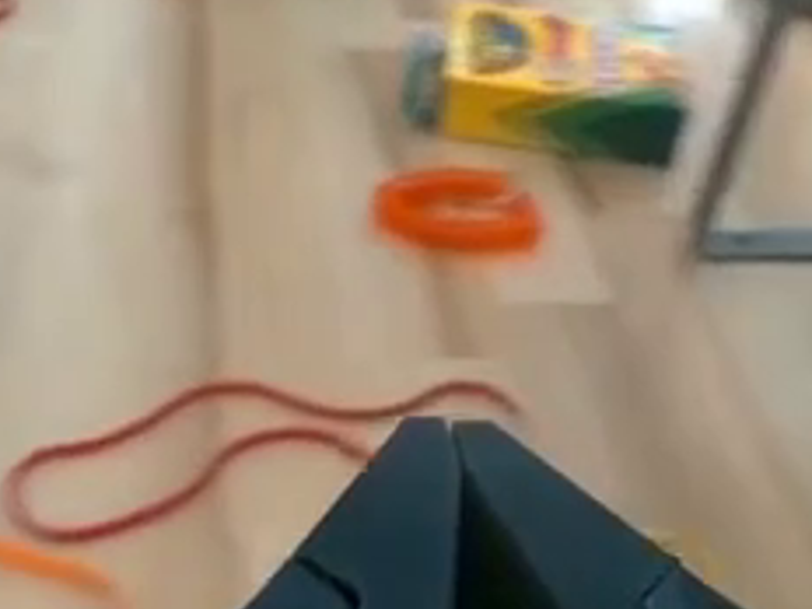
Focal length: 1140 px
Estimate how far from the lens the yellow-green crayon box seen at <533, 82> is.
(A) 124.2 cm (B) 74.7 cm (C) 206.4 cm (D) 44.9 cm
(D) 44.9 cm
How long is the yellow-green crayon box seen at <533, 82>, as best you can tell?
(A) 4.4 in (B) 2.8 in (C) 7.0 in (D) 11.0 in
(A) 4.4 in
